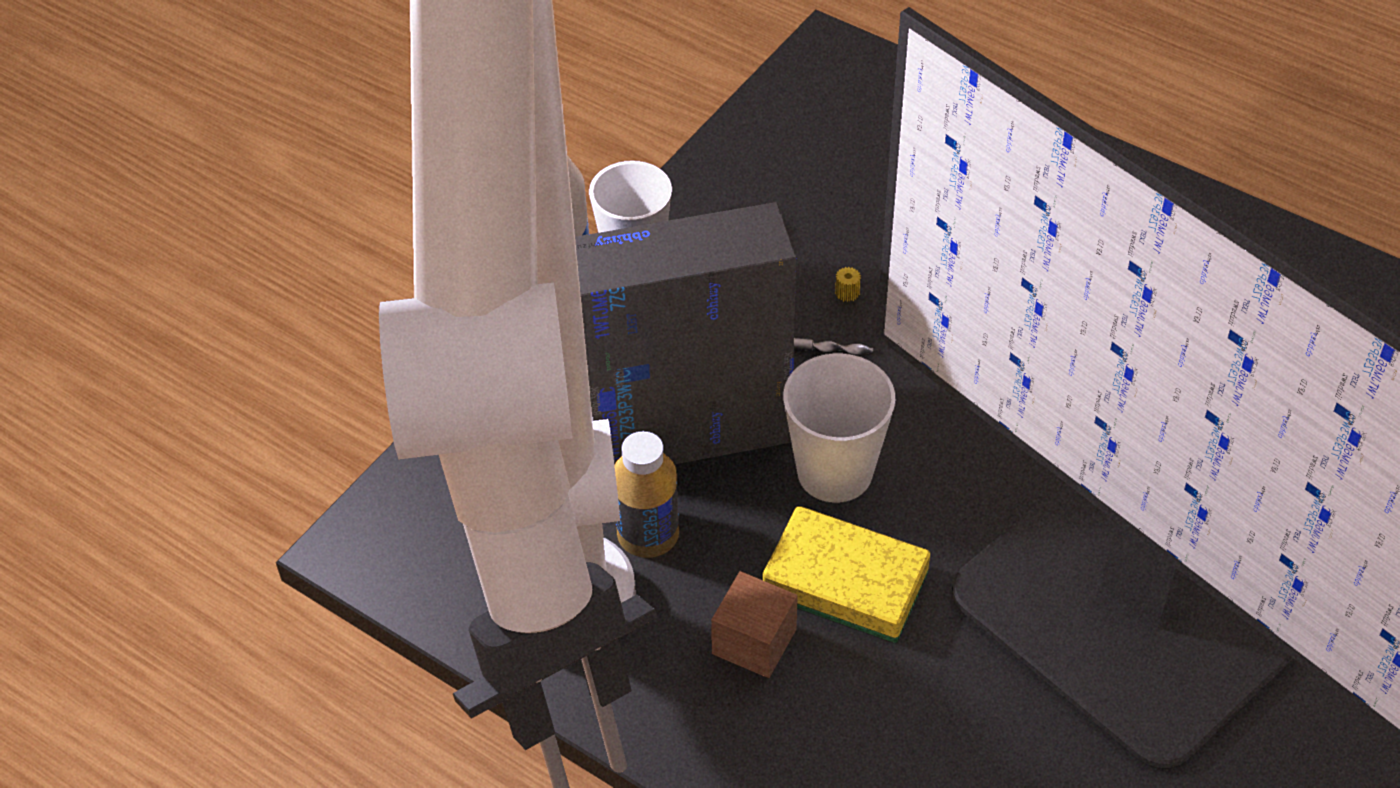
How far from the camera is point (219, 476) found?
2.363 metres

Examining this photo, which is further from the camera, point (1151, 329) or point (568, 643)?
point (1151, 329)

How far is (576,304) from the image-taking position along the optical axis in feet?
4.029

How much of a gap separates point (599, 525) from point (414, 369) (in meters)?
0.571

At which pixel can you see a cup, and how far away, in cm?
(837, 411), 158.9 cm

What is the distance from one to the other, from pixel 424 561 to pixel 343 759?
649 millimetres

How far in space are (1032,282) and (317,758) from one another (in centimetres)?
110.0

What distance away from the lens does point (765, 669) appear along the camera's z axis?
147.4 centimetres

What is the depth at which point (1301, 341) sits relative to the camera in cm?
117.8

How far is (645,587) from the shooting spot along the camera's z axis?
153.3 cm

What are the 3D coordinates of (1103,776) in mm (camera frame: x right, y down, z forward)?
(287, 272, 1425)

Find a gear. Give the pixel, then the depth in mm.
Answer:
(847,284), 1696 mm

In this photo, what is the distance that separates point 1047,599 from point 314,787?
3.053 feet

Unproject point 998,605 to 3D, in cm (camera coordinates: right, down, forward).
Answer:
(22.4, 15.9, 150.5)

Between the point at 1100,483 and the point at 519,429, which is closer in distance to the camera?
the point at 519,429

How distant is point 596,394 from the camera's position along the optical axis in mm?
1517

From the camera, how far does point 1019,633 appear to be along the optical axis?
4.887 feet

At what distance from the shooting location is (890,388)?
1.528 metres

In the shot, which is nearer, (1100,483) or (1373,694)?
(1373,694)
